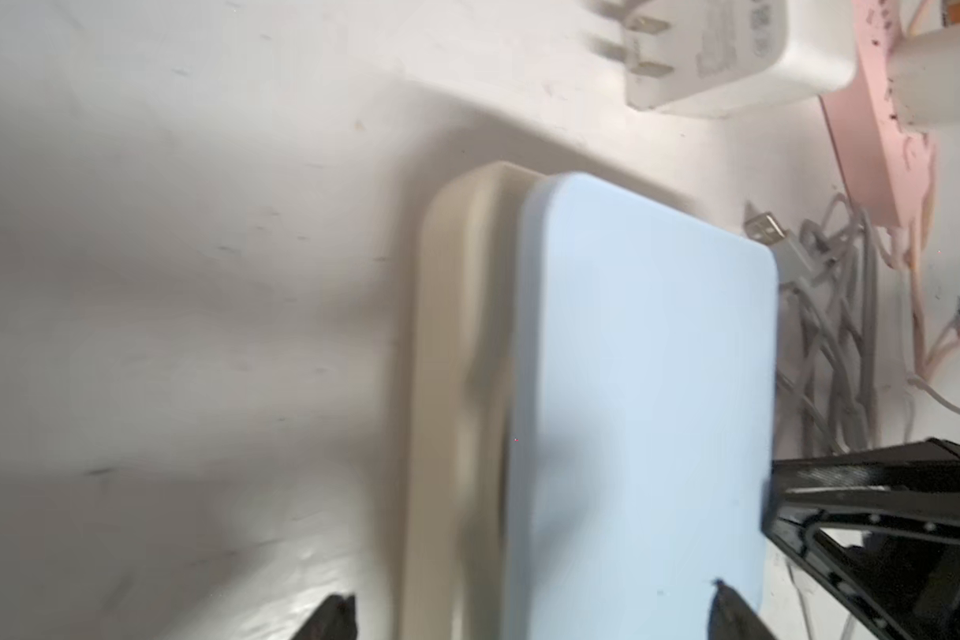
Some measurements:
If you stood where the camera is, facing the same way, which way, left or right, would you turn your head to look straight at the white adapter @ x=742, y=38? right
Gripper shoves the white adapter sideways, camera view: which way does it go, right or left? right
